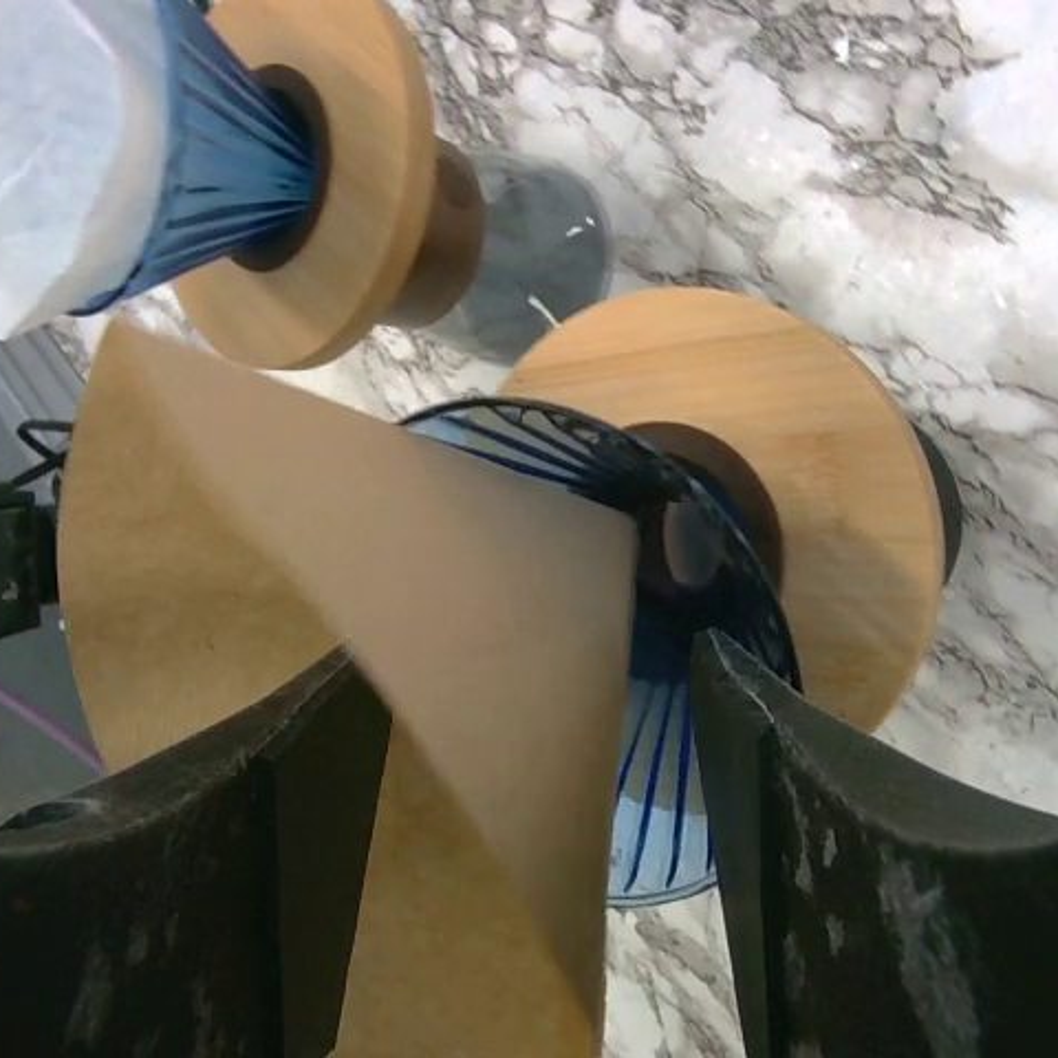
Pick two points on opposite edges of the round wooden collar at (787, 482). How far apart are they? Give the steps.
Physical span ≈ 10.1 cm
Endpoints: (608, 303), (934, 629)
Span in pixels = √((934 - 608)² + (629 - 303)²) = 461 px
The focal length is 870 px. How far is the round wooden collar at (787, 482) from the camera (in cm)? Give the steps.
Depth = focal length · physical span / span in pixels = 870 · 10.1 / 461 = 19.1 cm
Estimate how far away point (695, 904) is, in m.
0.37
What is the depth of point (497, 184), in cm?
38.9
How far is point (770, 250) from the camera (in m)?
0.33
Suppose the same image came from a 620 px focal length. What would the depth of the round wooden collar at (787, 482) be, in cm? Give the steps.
Depth = focal length · physical span / span in pixels = 620 · 10.1 / 461 = 13.6 cm
